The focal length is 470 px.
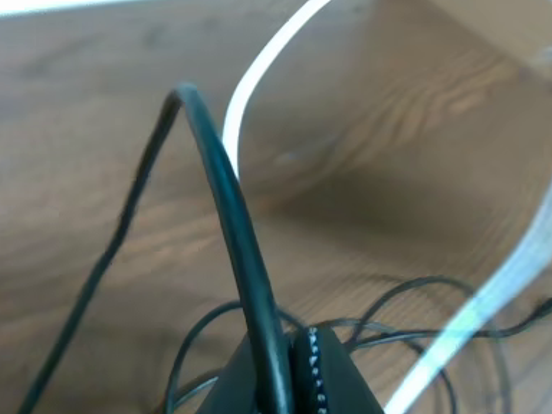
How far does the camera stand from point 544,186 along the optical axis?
54.3 centimetres

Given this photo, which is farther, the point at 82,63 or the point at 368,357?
the point at 82,63

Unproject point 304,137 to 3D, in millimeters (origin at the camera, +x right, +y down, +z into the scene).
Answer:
(30, -73, 484)

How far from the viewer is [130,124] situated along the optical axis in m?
0.431

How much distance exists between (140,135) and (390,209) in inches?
9.59

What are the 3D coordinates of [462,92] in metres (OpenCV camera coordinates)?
(0.262, -0.161, 0.640)

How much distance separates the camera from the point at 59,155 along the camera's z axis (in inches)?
15.22

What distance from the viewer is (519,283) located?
1.406ft

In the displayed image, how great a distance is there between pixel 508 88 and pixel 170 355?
2.070 feet

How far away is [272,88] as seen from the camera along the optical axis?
52.6cm

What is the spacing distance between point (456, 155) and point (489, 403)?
286mm

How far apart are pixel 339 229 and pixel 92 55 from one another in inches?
12.20

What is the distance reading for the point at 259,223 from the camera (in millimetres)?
396

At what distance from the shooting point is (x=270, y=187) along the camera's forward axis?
42.6 centimetres

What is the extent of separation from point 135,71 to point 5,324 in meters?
0.285

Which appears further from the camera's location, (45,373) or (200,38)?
(200,38)

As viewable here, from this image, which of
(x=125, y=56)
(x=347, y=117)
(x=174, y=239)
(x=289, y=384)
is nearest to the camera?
(x=289, y=384)

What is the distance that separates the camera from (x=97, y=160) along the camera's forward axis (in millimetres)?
395

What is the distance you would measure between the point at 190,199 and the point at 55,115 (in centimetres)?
14.6

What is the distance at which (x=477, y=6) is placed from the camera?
30.45 inches

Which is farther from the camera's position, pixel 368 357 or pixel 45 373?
pixel 368 357

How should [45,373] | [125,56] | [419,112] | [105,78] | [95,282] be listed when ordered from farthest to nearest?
[419,112] > [125,56] > [105,78] > [95,282] > [45,373]

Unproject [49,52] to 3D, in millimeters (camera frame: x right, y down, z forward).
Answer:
(-226, -155, 467)
